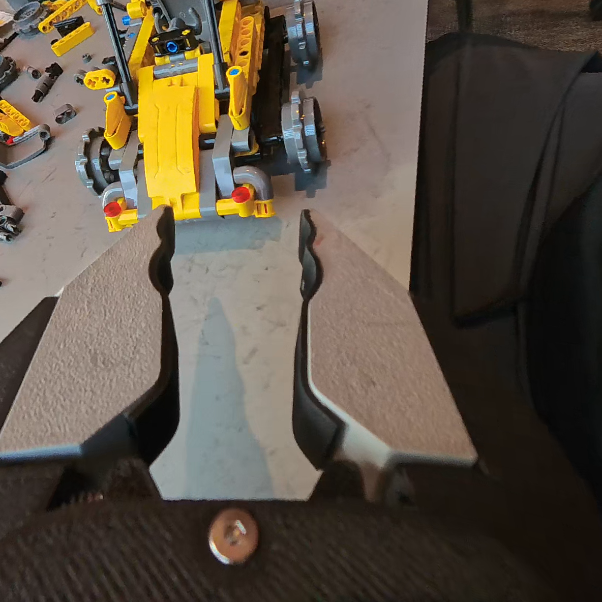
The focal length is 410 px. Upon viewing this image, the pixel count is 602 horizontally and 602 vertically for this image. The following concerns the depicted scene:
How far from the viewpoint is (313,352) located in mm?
82

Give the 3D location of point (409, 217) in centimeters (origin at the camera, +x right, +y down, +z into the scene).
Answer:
(4.7, -3.9, 18.8)

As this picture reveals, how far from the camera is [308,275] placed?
0.111 m

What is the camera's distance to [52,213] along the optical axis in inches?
8.98

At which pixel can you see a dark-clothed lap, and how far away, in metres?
[569,237], 0.235 metres

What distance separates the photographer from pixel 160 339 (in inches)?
3.15

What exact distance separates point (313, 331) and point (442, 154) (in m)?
0.260

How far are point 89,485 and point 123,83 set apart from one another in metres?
0.182

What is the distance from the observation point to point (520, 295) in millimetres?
255

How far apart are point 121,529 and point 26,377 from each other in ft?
0.116

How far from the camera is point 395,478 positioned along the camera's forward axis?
0.224 feet

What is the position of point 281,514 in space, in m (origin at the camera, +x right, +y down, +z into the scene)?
(-0.003, 0.026, 0.056)

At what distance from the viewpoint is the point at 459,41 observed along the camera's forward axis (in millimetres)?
348

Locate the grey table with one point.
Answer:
[236,317]

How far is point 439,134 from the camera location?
0.308 m
